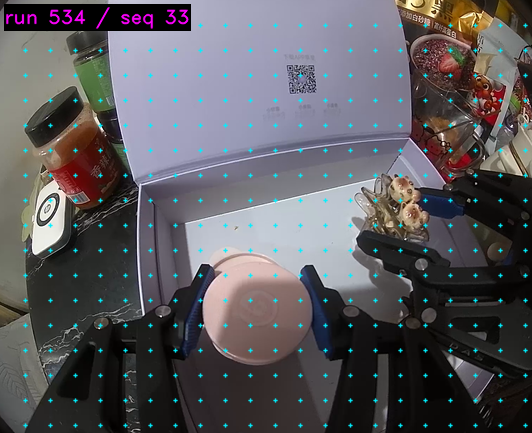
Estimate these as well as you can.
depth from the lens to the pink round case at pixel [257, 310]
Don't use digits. nine centimetres
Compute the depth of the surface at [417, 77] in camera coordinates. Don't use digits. seventeen centimetres
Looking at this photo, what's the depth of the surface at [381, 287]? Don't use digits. fifteen centimetres
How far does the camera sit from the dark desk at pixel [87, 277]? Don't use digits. fourteen centimetres
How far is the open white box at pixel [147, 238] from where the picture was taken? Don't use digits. eleven centimetres
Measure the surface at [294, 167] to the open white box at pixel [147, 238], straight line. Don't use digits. eleven centimetres
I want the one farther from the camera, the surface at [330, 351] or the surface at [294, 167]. the surface at [294, 167]
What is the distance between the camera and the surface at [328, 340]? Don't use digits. seven centimetres
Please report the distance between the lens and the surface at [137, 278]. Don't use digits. fourteen centimetres
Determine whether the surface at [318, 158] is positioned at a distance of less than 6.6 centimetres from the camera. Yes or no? no
